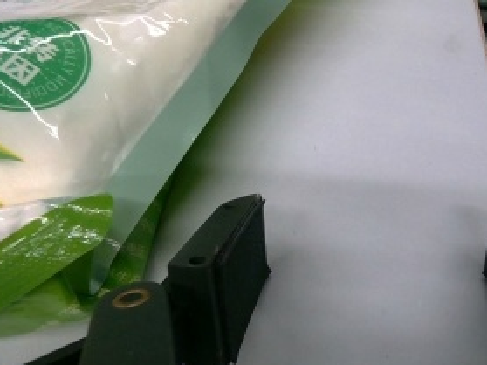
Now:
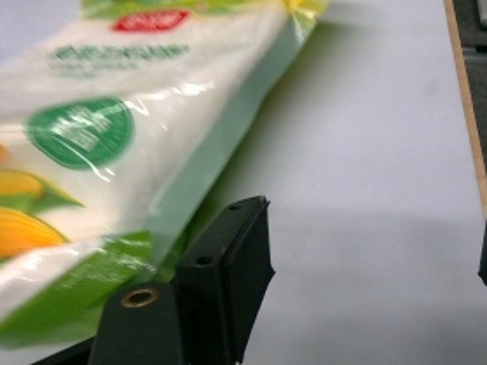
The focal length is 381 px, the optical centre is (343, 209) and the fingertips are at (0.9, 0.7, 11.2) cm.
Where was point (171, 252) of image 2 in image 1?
[141, 224]
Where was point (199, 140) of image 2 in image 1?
[180, 84]
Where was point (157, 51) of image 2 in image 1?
out of view
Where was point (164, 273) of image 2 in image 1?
[133, 251]
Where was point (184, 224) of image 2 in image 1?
[158, 189]
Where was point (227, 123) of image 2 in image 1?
[215, 64]
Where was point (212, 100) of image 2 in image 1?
[195, 34]
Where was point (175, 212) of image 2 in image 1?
[147, 173]
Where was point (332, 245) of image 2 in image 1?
[339, 221]
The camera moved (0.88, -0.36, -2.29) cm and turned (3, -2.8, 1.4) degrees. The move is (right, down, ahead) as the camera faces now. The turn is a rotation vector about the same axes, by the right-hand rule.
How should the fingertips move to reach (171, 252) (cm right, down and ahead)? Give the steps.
Same point in image 1: (141, 224)
Lens distortion: small
Corrected for the turn = (141, 224) rotated by (-3, 2.8, -1.4) degrees = (164, 248)
Disparity in x = 164 − 171 = -7 px, too small to triangulate
Depth ≈ 11.8 cm
Right of the camera = (x − centre x) × depth / focal length = (171 − 343) × 11.8 / 381 = -5.3 cm
Down from the camera = (y − centre y) × depth / focal length = (252 − 209) × 11.8 / 381 = 1.3 cm
Offset = (right, down, depth) − fingertips = (-5.3, 1.3, 11.8) − (0.9, 0.7, 11.2) = (-6.2, 0.6, 0.6) cm
Would the fingertips close on that exact spot? no
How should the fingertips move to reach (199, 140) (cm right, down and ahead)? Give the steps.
Same point in image 1: (180, 84)
Lens distortion: small
Corrected for the turn = (180, 84) rotated by (-3, 2.8, -1.4) degrees = (201, 112)
Disparity in y = 112 − 140 = -28 px
Pixels from centre = 112 − 209 = -97 px
Depth = (focal length × move down − pixels from centre × move ahead) / disparity = (381 × (-0.36) − (-97) × (-2.29)) / (-28) = (-137.16 − 222.13) / (-28) = -359.29 / (-28) = 12.8 cm
Right of the camera = (x − centre x) × depth / focal length = (199 − 343) × 12.8 / 381 = -4.8 cm
Down from the camera = (y − centre y) × depth / focal length = (140 − 209) × 12.8 / 381 = -2.3 cm
Offset = (right, down, depth) − fingertips = (-4.8, -2.3, 12.8) − (0.9, 0.7, 11.2) = (-5.7, -3.0, 1.6) cm
Would the fingertips close on that exact spot? no
